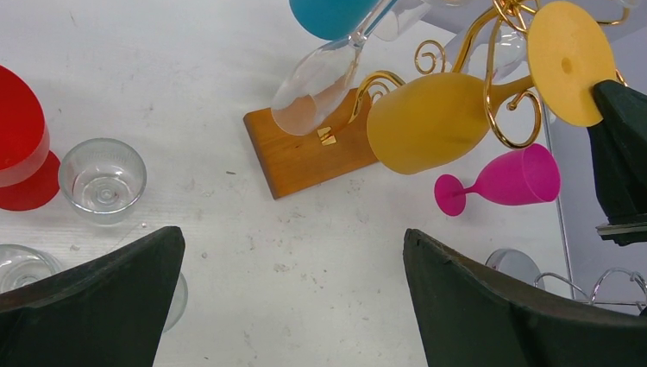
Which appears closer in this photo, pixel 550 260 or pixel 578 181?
pixel 550 260

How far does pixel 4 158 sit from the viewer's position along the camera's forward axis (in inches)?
9.39

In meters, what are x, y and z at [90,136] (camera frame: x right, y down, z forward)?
(-0.265, -0.053, 0.410)

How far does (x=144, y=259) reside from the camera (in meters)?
0.111

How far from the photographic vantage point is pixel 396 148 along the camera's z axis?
1.092 ft

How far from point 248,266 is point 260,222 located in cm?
5.9

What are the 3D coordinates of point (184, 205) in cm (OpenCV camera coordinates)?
(-16.9, 2.7, 44.3)

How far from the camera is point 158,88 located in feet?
1.506

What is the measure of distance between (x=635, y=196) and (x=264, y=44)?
472 millimetres

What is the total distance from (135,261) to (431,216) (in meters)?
0.581

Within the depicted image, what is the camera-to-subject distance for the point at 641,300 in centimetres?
73.6

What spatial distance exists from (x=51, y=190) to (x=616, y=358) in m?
0.459

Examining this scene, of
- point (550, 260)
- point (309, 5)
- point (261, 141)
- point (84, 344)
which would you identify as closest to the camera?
point (84, 344)

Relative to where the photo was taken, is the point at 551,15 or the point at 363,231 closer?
the point at 551,15

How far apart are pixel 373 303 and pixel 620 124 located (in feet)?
1.297

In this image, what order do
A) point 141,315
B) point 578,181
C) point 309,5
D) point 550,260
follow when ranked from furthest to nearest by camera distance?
point 578,181 → point 550,260 → point 309,5 → point 141,315

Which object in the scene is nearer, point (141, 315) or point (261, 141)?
point (141, 315)

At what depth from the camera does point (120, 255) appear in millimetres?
105

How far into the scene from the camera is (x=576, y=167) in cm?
86.2

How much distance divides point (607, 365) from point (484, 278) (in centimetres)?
4.1

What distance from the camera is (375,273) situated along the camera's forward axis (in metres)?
0.556

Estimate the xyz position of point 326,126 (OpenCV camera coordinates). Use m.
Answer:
(0.004, -0.083, 0.548)

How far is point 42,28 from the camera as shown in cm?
41.0
